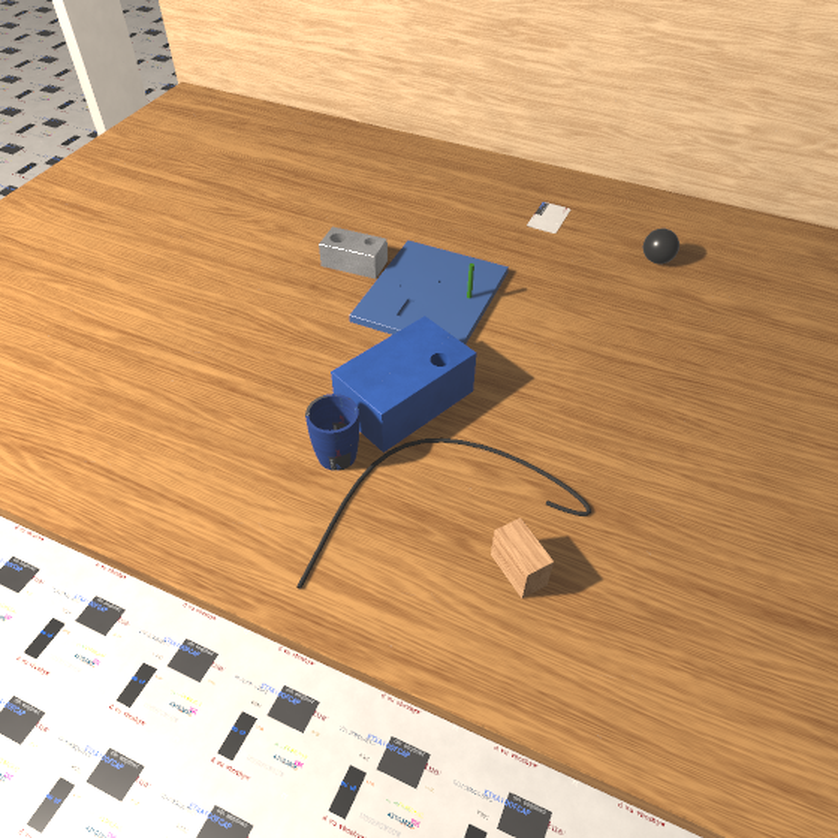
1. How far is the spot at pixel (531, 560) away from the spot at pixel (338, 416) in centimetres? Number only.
30.3
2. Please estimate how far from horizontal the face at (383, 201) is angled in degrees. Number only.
0
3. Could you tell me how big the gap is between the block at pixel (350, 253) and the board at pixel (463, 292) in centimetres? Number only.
1.1
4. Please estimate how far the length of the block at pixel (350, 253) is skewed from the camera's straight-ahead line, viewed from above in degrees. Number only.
70
